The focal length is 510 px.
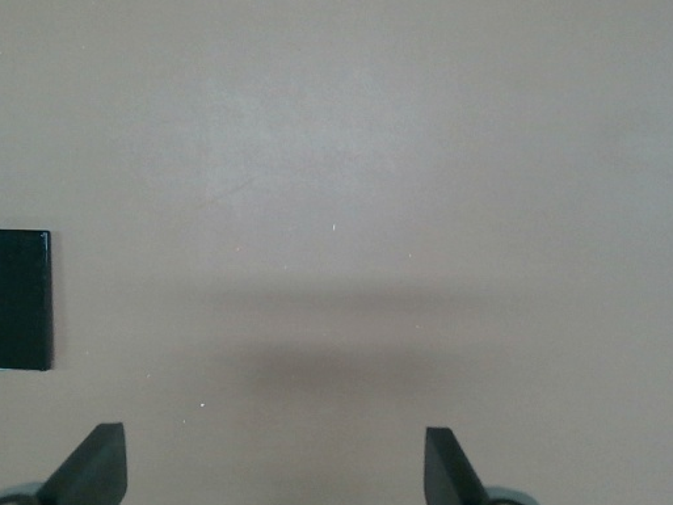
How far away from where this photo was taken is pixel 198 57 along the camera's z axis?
1.752ft

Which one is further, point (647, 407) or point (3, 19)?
point (647, 407)

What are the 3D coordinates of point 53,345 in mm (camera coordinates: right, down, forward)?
(-320, 105, 555)

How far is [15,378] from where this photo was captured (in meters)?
0.557

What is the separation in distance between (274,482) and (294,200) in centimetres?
32.4

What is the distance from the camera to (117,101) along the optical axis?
0.534m

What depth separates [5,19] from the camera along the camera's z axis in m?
0.521

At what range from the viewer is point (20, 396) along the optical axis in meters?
0.559

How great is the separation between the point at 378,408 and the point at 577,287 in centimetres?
26.0

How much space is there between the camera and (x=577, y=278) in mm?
573

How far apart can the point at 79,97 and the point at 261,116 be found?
0.198 metres

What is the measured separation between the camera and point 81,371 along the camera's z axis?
55.9 cm

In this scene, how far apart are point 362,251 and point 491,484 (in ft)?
1.017

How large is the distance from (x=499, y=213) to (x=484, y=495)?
0.478 meters

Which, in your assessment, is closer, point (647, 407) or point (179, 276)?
point (179, 276)

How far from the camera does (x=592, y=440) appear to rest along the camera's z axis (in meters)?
0.590

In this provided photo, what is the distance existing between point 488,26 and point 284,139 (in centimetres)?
24.8

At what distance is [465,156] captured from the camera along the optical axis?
0.556 m

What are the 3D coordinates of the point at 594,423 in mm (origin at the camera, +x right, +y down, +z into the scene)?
(295, 195, 589)

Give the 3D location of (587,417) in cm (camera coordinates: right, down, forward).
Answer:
(28.5, 18.9, 58.8)
